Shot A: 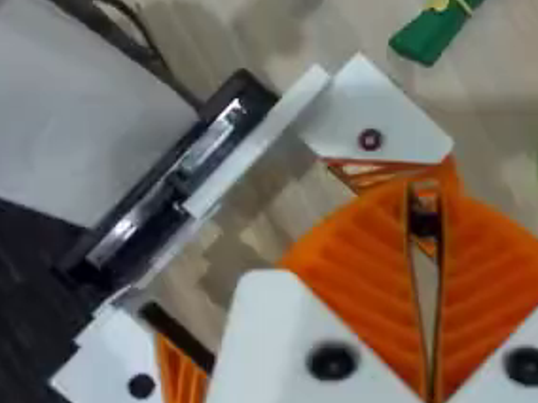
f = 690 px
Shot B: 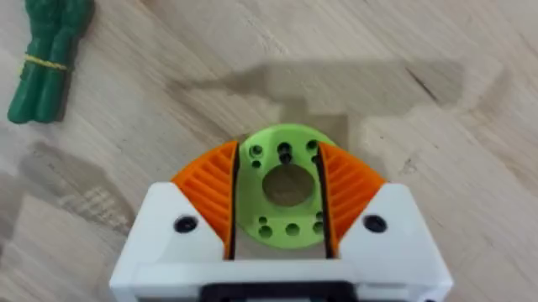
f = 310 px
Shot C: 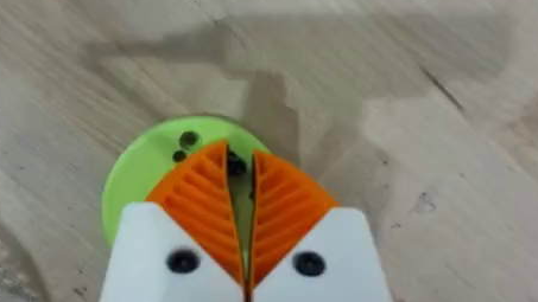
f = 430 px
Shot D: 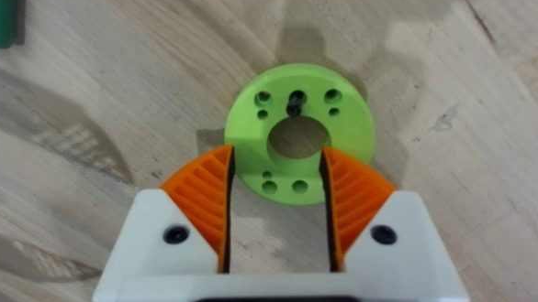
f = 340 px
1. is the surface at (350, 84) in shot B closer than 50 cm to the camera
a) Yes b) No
a
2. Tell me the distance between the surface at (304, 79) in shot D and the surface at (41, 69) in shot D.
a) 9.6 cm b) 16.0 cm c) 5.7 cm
b
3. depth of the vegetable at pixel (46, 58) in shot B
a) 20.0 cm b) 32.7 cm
a
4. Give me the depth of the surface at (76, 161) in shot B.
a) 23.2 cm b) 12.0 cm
a
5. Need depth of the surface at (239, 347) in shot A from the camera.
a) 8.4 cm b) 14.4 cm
b
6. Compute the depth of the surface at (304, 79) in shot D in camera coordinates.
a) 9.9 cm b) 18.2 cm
b
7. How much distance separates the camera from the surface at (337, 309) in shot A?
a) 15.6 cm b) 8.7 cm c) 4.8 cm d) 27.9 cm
a
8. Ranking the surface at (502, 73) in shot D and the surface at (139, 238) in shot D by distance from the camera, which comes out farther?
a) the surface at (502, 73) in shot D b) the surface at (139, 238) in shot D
a
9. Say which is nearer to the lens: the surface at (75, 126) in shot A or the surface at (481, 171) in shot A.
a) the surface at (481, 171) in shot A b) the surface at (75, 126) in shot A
b
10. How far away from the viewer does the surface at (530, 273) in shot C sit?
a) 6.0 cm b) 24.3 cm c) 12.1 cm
b
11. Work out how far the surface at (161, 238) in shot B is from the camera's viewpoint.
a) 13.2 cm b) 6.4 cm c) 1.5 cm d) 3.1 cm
a
